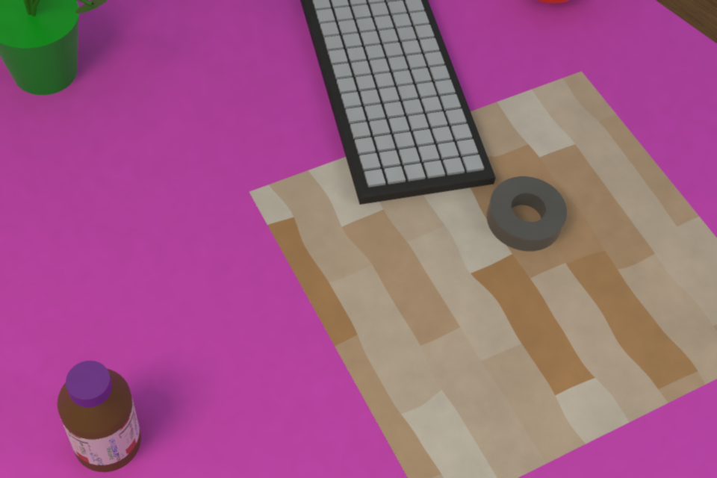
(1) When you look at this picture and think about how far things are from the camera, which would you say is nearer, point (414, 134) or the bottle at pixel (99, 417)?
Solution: bottle at pixel (99, 417)
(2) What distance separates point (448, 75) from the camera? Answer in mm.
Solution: 1033
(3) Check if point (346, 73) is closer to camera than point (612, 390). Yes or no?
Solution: No
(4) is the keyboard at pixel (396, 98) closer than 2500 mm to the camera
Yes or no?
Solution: Yes
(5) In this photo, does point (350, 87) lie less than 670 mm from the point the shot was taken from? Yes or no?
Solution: No
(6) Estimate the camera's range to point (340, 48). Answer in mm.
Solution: 1044
